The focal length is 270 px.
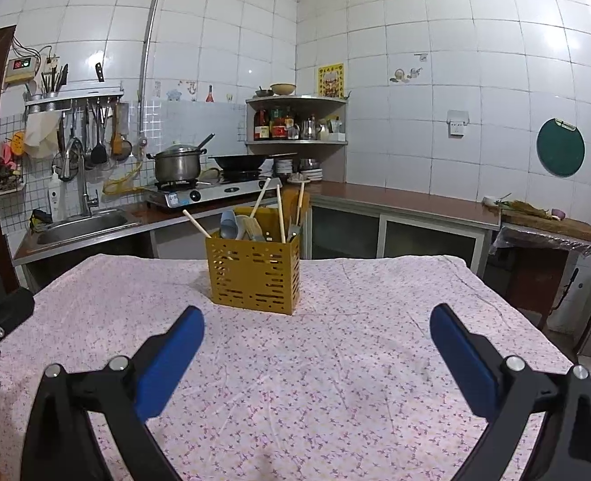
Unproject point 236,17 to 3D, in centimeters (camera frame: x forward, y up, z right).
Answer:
(149.9, 163.0, -48.0)

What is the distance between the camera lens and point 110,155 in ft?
3.882

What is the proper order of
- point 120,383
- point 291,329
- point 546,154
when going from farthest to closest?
point 546,154 → point 291,329 → point 120,383

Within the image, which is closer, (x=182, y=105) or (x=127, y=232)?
(x=127, y=232)

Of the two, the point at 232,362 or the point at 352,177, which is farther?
the point at 352,177

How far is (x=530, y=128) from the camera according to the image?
3.431 feet

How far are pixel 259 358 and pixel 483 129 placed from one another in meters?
1.697

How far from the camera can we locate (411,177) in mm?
1683

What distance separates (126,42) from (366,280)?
1.741 meters

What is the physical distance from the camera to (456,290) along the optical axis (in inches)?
19.19

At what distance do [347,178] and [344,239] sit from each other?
68.9 centimetres

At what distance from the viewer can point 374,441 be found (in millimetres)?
218

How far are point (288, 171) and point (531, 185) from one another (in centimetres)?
171.8

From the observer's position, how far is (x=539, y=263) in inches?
36.09

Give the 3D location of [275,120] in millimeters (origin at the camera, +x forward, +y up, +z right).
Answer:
(1848, 866, -152)

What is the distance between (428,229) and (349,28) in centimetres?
167.2

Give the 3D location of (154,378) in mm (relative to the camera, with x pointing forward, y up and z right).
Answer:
(70, -43, -45)

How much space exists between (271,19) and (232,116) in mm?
956

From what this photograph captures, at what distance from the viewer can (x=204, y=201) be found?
1253 mm

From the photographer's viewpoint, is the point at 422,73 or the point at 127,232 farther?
the point at 422,73

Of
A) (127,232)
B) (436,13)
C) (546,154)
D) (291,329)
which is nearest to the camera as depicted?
(291,329)

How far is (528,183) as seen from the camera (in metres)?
1.149

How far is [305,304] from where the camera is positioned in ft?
1.592
